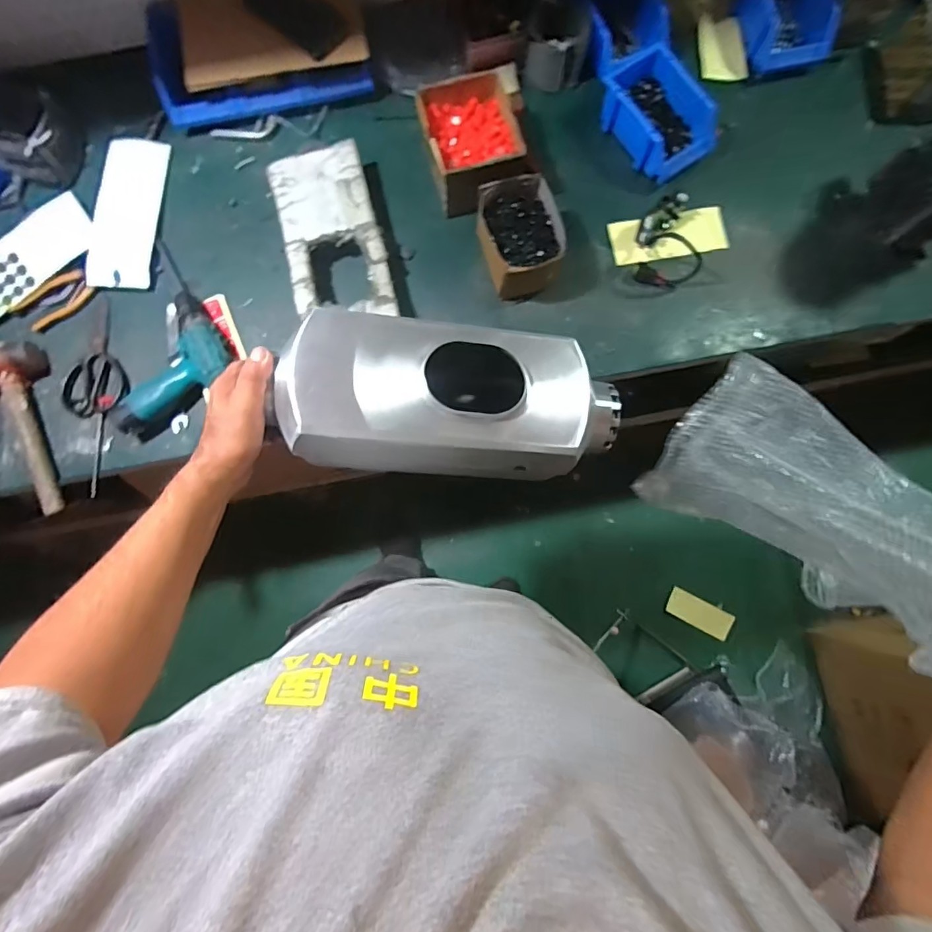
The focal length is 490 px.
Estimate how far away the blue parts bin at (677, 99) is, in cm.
81.4
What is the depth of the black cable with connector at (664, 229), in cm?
78.8
